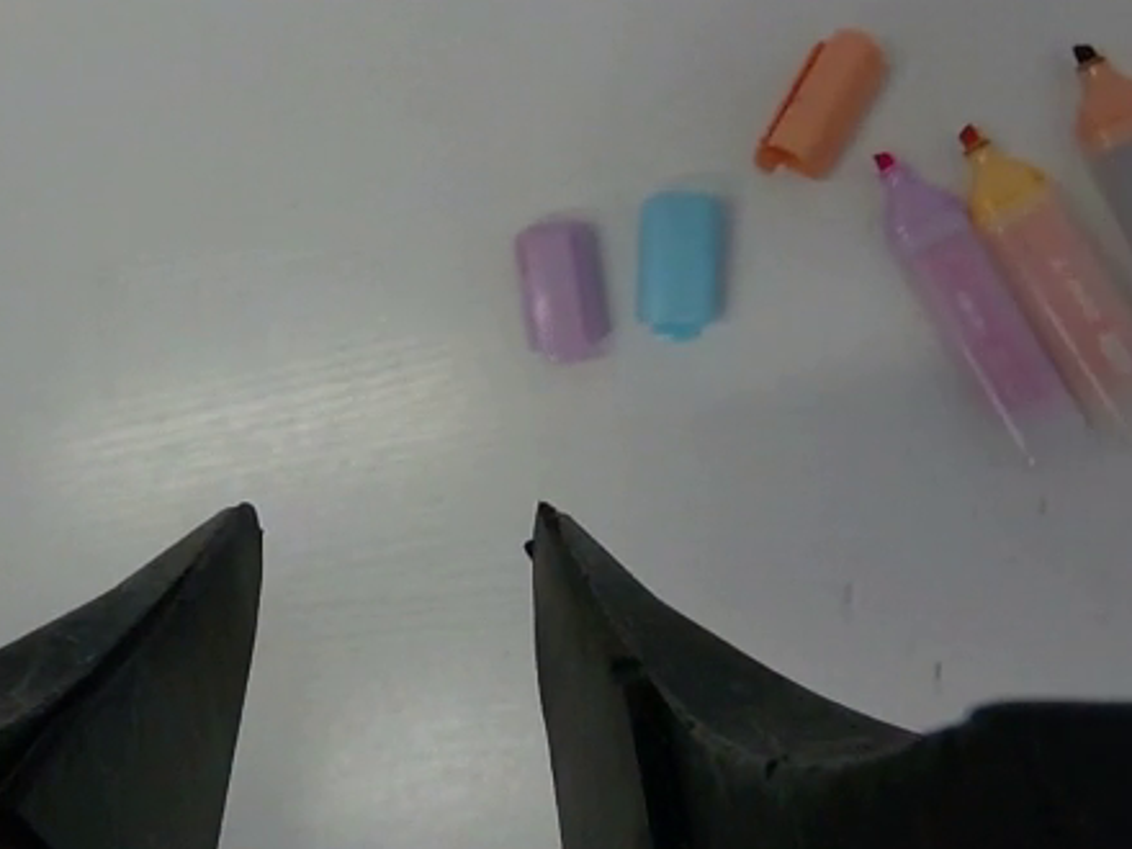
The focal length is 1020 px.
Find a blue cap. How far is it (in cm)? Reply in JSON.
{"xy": [683, 222], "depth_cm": 30.8}
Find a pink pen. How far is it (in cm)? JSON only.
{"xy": [976, 312], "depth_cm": 29.3}
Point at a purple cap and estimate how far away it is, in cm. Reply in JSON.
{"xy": [556, 253], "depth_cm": 31.7}
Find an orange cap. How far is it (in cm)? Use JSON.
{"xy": [837, 86], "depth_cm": 29.2}
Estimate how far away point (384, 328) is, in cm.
34.7
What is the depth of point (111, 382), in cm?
37.2
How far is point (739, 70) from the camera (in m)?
0.32
